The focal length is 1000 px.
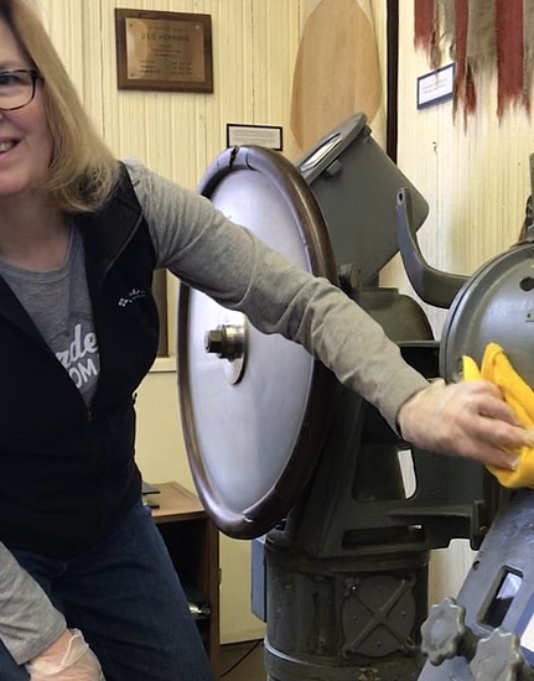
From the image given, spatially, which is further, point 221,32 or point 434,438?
point 221,32

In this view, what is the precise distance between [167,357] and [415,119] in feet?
3.39

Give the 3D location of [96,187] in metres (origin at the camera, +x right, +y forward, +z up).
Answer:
(-0.24, 1.40, 0.21)

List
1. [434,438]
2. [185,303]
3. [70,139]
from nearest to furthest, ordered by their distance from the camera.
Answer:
[434,438] < [70,139] < [185,303]

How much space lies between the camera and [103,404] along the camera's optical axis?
1.44 meters

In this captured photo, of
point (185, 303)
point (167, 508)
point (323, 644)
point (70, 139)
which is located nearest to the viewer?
point (70, 139)

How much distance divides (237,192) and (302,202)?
0.31 m

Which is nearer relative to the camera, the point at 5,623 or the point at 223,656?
the point at 5,623

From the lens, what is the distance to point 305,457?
56.5 inches

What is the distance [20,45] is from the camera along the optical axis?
133 centimetres

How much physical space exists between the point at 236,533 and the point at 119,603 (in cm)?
21

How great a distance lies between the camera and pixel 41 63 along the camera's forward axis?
134 cm

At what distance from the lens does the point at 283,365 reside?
156 centimetres

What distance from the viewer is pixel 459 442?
1.12 metres

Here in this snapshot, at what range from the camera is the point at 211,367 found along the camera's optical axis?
188 centimetres

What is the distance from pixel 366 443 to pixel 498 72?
80 cm

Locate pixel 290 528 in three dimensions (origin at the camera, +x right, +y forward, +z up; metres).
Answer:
(0.04, 1.61, -0.30)

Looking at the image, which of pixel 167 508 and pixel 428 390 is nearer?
pixel 428 390

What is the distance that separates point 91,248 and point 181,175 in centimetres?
152

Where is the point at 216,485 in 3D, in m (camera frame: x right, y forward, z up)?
(-0.09, 1.81, -0.26)

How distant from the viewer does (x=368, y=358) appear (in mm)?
1285

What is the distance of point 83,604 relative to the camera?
1528mm

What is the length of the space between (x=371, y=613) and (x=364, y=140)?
2.68 feet
